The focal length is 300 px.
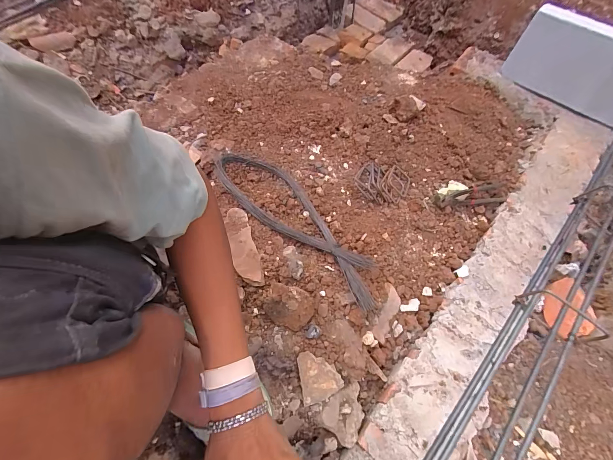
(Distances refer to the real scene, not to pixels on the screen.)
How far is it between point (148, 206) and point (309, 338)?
0.395 metres

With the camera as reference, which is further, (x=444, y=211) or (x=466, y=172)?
(x=466, y=172)

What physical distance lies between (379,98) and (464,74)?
1.519 ft

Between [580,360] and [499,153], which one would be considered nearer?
[580,360]

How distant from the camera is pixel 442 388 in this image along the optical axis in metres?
0.560

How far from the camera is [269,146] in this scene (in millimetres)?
764

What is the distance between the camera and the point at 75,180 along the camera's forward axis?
15.5cm

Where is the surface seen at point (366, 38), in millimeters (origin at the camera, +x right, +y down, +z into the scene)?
(286, -920, 1436)

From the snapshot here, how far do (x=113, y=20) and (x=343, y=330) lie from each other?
1139mm

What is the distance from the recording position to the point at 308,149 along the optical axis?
761mm

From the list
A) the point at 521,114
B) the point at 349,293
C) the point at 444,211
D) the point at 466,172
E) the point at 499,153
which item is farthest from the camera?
the point at 521,114

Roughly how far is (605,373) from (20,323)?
825mm

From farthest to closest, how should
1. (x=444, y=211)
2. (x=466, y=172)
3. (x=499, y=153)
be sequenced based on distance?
(x=499, y=153)
(x=466, y=172)
(x=444, y=211)

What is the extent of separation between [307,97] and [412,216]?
1.520 ft

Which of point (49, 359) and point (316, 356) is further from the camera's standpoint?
point (316, 356)

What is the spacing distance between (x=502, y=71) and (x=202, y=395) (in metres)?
1.398

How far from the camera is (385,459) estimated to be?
1.650ft

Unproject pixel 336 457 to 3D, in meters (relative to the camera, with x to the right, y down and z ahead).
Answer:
(0.053, 0.398, 0.522)

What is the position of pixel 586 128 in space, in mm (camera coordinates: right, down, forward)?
(942, -340, 1006)

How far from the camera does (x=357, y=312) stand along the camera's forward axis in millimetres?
558

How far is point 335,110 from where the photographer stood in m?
0.856

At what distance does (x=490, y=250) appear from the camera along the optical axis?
2.373ft

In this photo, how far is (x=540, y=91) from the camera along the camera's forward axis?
107.7 cm
